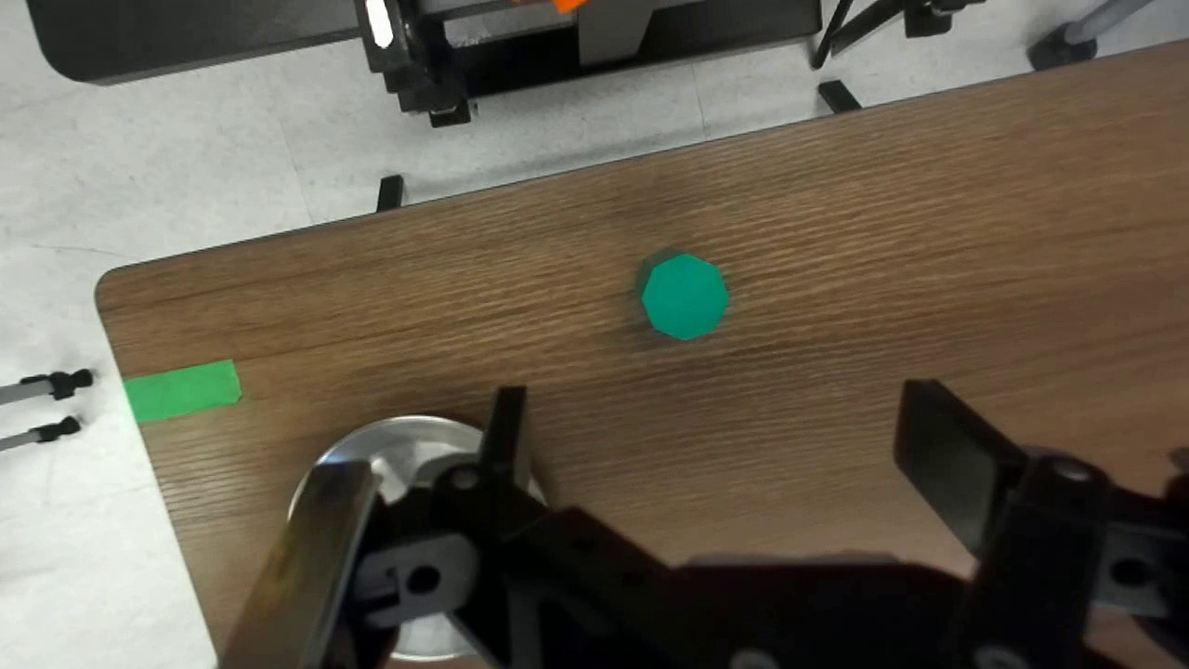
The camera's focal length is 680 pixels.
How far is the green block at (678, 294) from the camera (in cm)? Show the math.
Real size ≈ 4.3 cm
Endpoints: (639, 282), (725, 310)
Size in pixels = √((725 - 639)² + (310 - 282)²) = 90 px
Depth = focal length × real size / size in pixels = 680 × 4.3 / 90 = 32.5 cm
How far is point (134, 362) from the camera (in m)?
0.362
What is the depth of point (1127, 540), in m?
0.112
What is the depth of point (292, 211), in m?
1.071
